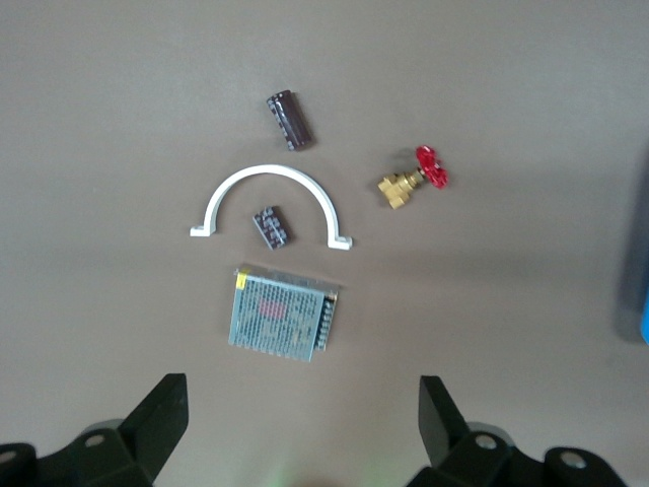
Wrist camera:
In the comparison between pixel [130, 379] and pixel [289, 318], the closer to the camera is pixel [289, 318].
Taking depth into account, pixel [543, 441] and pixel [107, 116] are 72 centimetres apart.
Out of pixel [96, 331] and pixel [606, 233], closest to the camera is pixel [606, 233].
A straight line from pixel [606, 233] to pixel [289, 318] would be 39 centimetres long.
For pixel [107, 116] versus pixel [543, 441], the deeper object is pixel [543, 441].
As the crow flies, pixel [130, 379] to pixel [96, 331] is 9 centimetres.
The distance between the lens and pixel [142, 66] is 46 centimetres.
